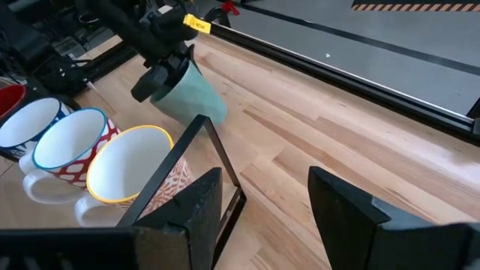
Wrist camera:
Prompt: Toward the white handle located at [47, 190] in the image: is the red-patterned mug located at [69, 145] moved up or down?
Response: down

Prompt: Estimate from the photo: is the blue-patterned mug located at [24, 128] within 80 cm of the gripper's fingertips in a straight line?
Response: yes

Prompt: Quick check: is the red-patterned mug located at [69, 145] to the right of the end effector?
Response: no

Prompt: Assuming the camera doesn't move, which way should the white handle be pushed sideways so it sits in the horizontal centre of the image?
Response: right

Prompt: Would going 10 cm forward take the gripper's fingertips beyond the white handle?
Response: no

